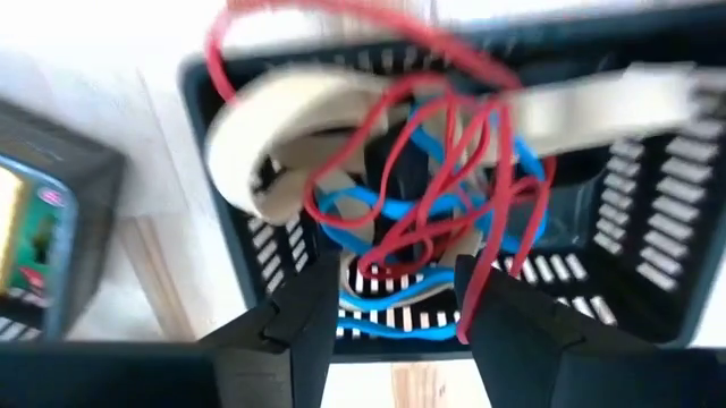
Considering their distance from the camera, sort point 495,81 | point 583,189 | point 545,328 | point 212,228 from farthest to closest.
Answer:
1. point 212,228
2. point 583,189
3. point 495,81
4. point 545,328

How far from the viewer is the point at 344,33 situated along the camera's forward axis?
142mm

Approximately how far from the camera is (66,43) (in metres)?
0.150

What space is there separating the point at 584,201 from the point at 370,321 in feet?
0.352

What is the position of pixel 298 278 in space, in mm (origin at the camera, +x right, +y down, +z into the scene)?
(-15, 17, 87)

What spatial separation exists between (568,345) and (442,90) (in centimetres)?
8.1

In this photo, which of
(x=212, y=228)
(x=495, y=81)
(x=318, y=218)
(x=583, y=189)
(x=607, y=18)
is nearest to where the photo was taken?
(x=607, y=18)

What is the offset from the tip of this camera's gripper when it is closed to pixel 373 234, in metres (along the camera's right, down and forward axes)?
(-0.006, -0.007, 0.040)

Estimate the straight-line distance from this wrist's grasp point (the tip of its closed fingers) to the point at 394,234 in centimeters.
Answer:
2.8

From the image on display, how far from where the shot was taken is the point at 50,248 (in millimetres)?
164

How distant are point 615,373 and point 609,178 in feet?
0.416

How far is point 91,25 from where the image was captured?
14.6cm

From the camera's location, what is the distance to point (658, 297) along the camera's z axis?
0.133m

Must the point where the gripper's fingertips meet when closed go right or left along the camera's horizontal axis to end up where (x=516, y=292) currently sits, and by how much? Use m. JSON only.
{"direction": "right", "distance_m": 0.022}

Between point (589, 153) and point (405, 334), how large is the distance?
3.95 inches

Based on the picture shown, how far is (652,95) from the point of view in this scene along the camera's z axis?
0.341ft

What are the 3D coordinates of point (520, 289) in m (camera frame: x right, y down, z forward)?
(0.033, 0.018, 0.078)

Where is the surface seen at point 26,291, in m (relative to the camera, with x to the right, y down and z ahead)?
(-0.160, 0.041, 0.173)

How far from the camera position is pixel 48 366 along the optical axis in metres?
0.035

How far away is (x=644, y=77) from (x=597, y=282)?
8.6 centimetres

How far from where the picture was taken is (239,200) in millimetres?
103

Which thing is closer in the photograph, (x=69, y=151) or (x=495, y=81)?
(x=495, y=81)

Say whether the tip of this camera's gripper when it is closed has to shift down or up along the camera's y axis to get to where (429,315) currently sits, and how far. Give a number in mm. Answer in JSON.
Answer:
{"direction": "down", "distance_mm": 26}

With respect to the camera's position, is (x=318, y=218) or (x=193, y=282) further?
(x=193, y=282)

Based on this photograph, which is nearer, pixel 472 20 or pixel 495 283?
pixel 495 283

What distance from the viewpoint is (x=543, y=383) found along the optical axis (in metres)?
0.063

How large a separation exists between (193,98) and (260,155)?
0.093 feet
